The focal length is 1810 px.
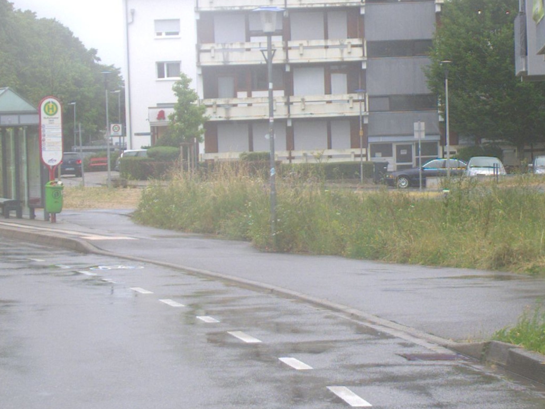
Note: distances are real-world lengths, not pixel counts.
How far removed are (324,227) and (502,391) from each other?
19.4 meters

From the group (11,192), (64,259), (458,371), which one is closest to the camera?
(458,371)

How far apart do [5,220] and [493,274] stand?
1997cm

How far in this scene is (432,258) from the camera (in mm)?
26306

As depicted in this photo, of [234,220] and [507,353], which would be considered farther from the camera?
[234,220]

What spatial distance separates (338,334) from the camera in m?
16.0

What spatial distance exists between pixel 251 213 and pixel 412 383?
23.2 metres

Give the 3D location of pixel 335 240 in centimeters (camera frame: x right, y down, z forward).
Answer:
(106, 60, 3043)

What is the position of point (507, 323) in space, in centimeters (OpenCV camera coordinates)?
(206, 103, 1591)

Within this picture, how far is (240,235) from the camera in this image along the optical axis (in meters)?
33.7

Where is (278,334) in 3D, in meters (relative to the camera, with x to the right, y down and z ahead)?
(0.05, 1.11, 15.63)

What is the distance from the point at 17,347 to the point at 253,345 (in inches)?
1106

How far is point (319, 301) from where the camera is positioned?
19.3m

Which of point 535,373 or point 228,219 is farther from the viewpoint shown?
point 228,219

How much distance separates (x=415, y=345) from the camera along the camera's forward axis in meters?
14.5

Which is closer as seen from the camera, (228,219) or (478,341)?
(478,341)

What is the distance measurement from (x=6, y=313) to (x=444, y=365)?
2979cm

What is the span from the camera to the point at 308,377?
12.7 metres

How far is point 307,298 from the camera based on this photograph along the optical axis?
64.7 feet

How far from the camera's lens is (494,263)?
24.3 metres

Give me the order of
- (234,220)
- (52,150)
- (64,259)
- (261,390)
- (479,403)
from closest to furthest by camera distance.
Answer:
(479,403) < (261,390) < (64,259) < (234,220) < (52,150)

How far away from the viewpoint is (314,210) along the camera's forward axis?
104 feet

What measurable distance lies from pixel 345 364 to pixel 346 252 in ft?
54.2
